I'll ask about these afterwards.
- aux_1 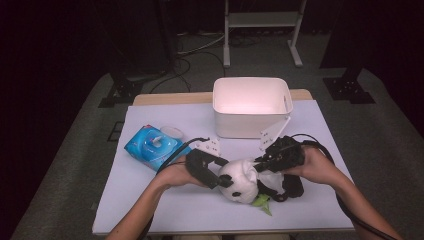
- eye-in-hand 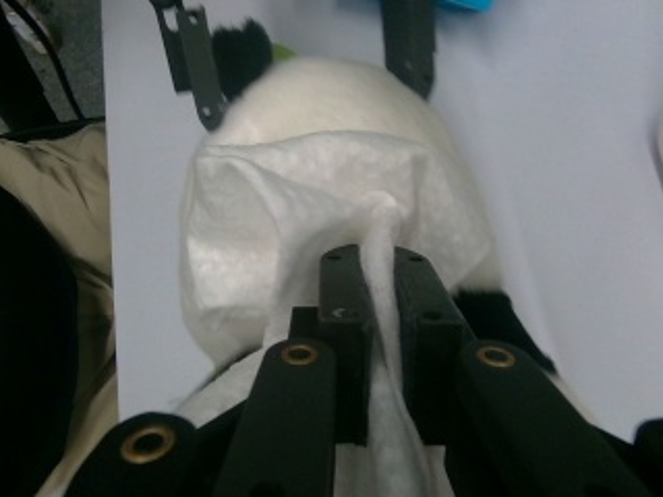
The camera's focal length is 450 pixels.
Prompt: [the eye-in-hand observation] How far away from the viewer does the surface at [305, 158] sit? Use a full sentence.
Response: Seen from the camera, the surface at [305, 158] lies at a depth of 0.115 m.

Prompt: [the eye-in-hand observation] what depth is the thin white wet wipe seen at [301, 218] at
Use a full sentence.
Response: The distance between the lens and the thin white wet wipe seen at [301, 218] is 0.113 m.

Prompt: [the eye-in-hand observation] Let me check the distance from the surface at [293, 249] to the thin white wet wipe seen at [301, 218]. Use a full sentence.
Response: The straight-line distance between the surface at [293, 249] and the thin white wet wipe seen at [301, 218] is 0.008 m.

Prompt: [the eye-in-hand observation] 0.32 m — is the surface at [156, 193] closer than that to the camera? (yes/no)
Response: Yes.

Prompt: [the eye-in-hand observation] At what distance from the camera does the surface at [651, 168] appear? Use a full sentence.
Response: From the lens, the surface at [651, 168] is about 0.263 m away.

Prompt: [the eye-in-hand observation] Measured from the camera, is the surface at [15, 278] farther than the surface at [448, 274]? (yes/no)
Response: Yes.

